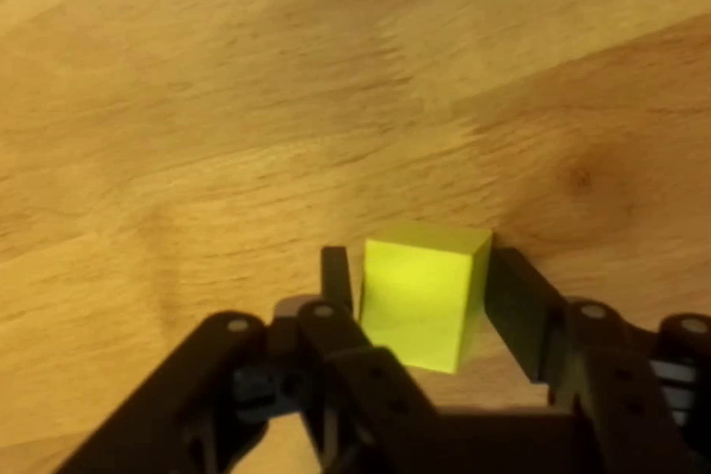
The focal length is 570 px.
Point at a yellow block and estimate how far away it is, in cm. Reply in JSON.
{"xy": [426, 258], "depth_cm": 14.5}
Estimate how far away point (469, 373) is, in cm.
18.1
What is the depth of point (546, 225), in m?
0.163
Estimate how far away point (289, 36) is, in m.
0.172
